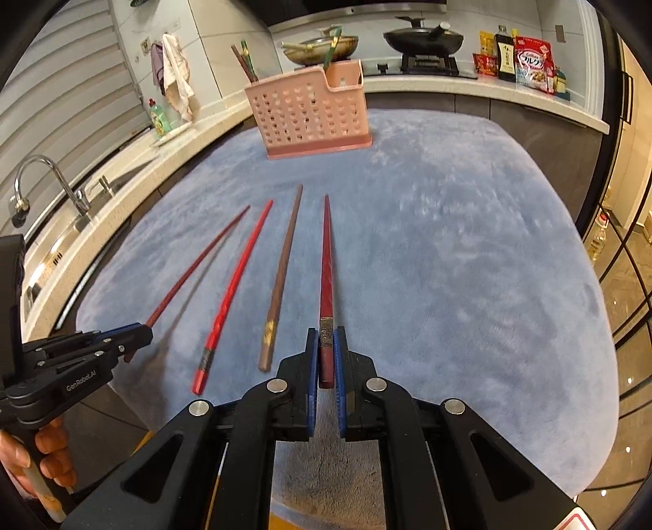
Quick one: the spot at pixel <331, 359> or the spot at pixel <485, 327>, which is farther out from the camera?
the spot at pixel <485, 327>
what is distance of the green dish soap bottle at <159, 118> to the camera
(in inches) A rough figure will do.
31 inches
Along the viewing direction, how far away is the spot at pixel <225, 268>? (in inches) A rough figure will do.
10 inches
